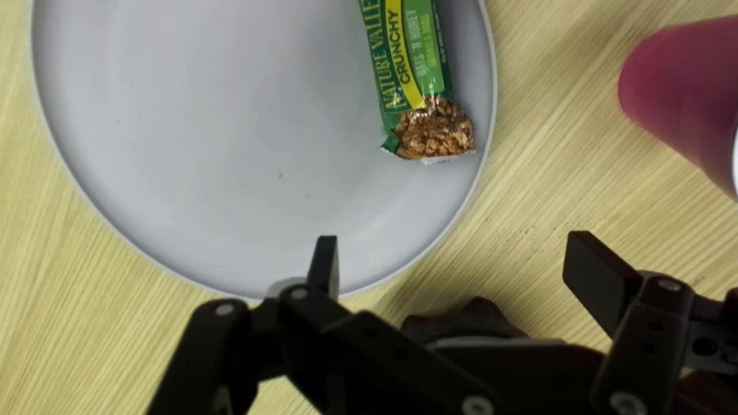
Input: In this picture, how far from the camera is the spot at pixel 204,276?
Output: 29.4 cm
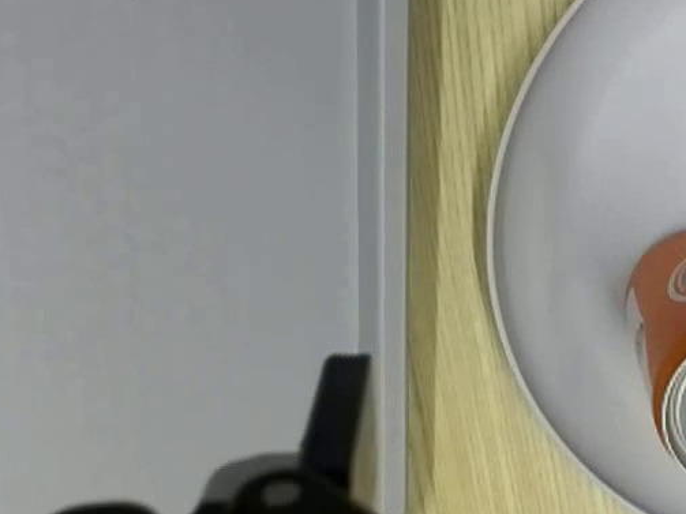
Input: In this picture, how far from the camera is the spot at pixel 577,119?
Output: 35.4 cm
